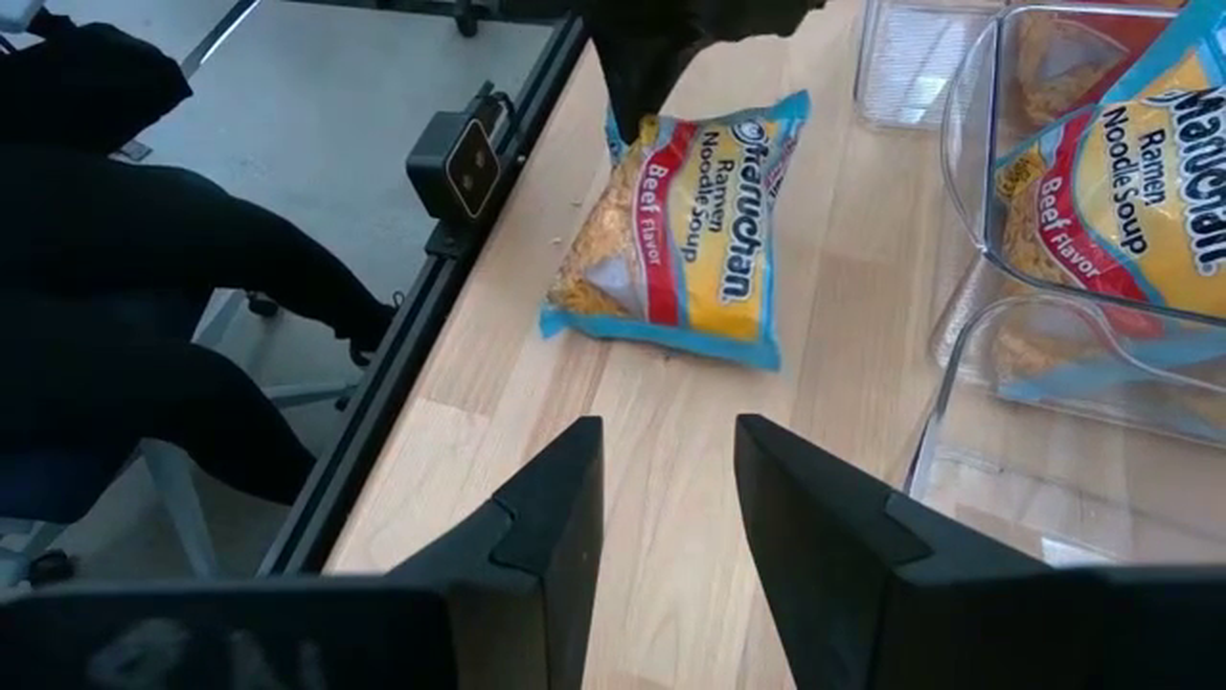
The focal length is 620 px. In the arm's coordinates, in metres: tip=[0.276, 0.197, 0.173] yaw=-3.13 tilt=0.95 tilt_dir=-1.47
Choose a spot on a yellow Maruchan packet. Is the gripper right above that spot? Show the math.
Yellow Maruchan packet: pixel (665, 276)
Going straight down, the gripper lands at: (686, 624)
Error right in the image ≈ 0.000 m
Error up in the image ≈ 0.144 m
Image right, in the arm's axes = (cos(yaw), sin(yaw)) = (cos(-3.13), sin(-3.13)) = (-1.000, -0.012)
Image up, in the arm's axes = (-sin(yaw), cos(yaw)) = (0.012, -1.000)
Move = error right × image right + error up × image up = 0.000 × (-1.000, -0.012) + 0.144 × (0.012, -1.000) = (0.002, -0.144) m
New position = tip + move = (0.276, 0.197) + (0.002, -0.144) = (0.278, 0.053) m
Length of the move = √(0.002² + (-0.144)²) = 0.144 m
Lined up (within 0.02 m)? 0.144 ≥ 0.02, so no
